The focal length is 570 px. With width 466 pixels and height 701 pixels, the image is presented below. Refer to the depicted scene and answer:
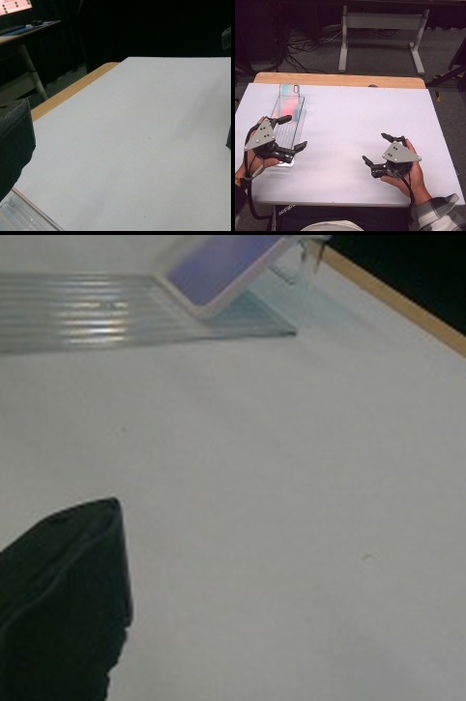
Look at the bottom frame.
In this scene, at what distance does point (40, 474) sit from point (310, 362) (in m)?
0.202

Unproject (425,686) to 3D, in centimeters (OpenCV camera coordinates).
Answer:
(7.0, 8.0, 19.7)

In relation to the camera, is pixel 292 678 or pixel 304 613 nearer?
pixel 292 678

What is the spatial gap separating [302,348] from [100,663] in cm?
33.7

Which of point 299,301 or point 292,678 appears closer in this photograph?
point 292,678

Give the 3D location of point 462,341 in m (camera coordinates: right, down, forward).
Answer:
(0.224, -0.125, 0.533)

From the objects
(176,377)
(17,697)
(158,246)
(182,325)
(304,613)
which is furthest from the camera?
(158,246)

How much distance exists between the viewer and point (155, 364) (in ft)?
1.101

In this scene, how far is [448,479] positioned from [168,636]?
0.188m

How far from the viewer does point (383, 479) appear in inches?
11.57

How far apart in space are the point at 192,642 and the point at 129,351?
198 mm

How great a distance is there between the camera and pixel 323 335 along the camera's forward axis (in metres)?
0.422

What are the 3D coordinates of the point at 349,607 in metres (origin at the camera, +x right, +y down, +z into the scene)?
(0.047, 0.056, 0.221)

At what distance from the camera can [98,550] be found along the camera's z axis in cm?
8.3

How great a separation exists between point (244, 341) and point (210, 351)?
1.30 inches

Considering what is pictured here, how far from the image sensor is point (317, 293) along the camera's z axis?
1.607 ft

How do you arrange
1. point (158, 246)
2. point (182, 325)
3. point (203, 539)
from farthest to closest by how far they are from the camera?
point (158, 246)
point (182, 325)
point (203, 539)

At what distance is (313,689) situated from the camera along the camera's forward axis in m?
0.189

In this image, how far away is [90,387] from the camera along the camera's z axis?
304 millimetres

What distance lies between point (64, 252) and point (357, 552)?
30.9cm

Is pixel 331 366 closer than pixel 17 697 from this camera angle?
No

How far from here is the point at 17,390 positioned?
11.43 inches

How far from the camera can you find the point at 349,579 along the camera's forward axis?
0.232 meters
